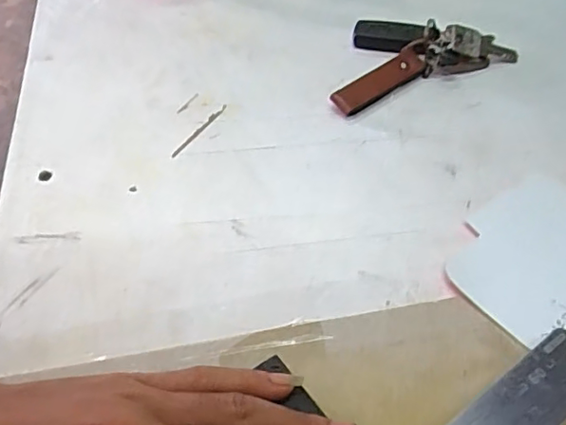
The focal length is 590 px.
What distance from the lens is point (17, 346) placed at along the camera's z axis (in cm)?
30.0

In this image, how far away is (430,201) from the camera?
359 mm

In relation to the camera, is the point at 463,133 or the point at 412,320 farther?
the point at 463,133

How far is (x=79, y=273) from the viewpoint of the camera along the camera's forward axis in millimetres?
332

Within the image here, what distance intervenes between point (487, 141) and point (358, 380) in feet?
0.65

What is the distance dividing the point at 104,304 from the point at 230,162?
4.99 inches

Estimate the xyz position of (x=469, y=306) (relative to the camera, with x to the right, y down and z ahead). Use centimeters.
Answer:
(9.7, 4.9, 30.6)

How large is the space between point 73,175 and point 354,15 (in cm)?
26.3

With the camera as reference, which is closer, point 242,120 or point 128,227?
point 128,227

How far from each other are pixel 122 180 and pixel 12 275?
0.298 feet

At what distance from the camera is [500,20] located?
0.48 m

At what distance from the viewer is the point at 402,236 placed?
13.43 inches

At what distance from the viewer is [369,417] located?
265 mm

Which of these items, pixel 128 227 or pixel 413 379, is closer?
pixel 413 379

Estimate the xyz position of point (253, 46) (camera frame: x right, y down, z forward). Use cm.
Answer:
(-2.5, -13.7, 48.7)

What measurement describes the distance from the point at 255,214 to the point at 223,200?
0.078ft

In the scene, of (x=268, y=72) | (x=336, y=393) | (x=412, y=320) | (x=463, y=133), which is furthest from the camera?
(x=268, y=72)

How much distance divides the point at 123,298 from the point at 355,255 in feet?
0.43

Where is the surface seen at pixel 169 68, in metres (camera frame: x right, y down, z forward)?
(-0.090, -0.114, 0.467)

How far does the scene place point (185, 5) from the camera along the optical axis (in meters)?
0.53

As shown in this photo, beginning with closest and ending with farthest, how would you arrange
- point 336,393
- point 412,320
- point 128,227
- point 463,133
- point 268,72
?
point 336,393 < point 412,320 < point 128,227 < point 463,133 < point 268,72

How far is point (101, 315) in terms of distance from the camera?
0.31m

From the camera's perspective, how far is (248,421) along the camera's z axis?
0.726ft
